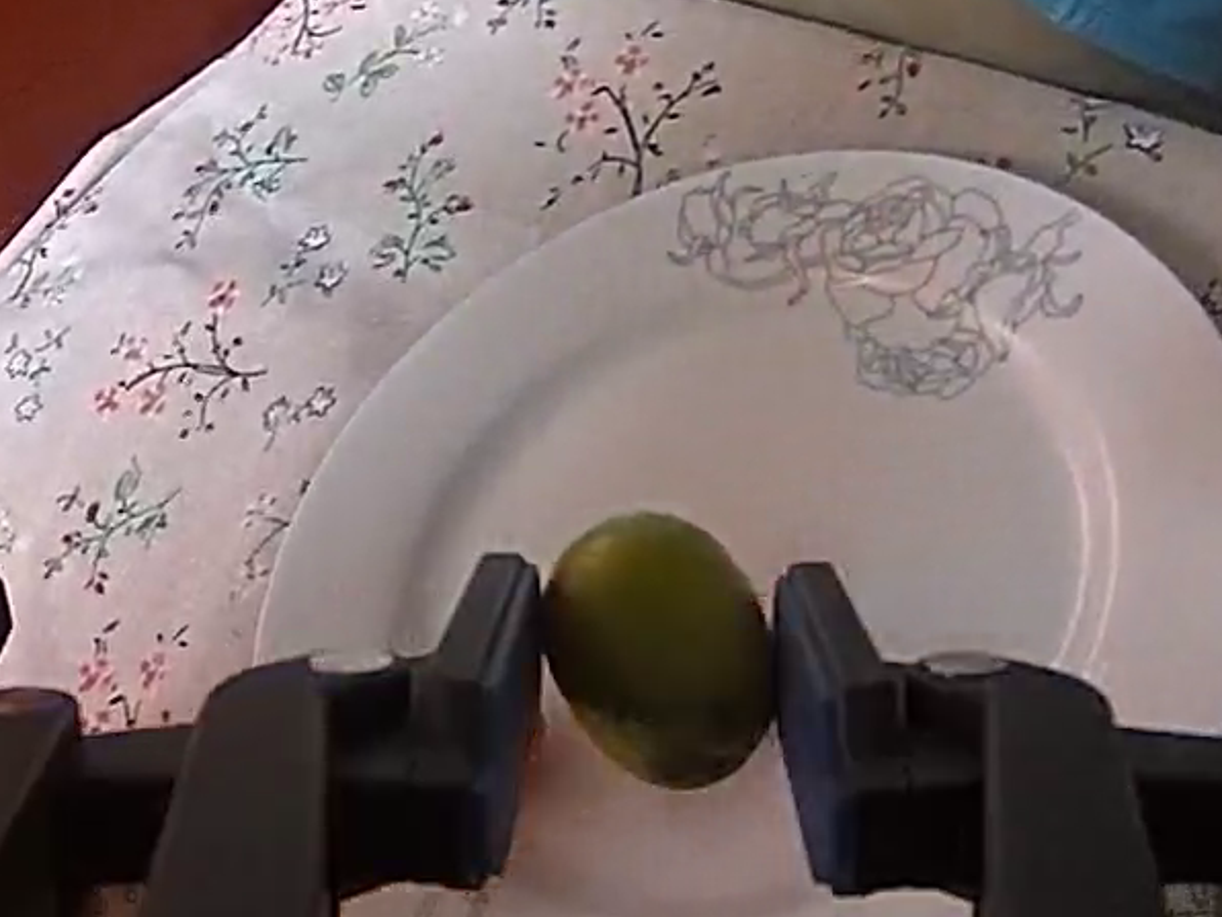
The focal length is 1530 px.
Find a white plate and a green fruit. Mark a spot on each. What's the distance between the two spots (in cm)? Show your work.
White plate: pixel (913, 372), depth ~ 30.8 cm
Green fruit: pixel (650, 620), depth ~ 13.6 cm
Difference across the image ~ 5.5 cm
Depth difference = 30.8 - 13.6 = 17.2 cm
Straight-line distance = sqrt(difference across the image**2 + depth difference**2) = sqrt(5.5**2 + 17.2**2) = 18.1 cm
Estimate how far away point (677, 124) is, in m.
0.39
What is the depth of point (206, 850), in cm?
7.2
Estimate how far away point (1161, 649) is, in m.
0.24
